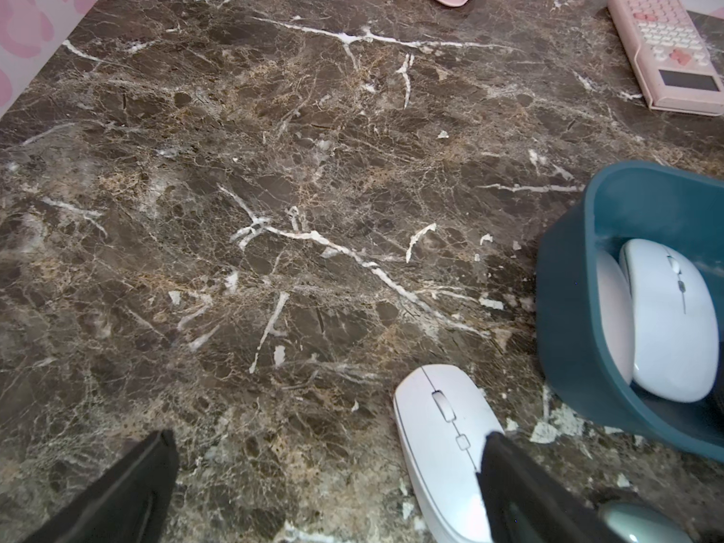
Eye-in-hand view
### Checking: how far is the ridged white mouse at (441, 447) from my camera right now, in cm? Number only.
18.3

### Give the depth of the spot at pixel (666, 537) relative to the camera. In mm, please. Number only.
205

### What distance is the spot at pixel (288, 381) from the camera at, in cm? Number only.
20.4

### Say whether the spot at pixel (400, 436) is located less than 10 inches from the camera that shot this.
Yes

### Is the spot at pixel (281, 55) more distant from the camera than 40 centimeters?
No

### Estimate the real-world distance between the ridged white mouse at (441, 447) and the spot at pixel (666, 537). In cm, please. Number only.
14.0

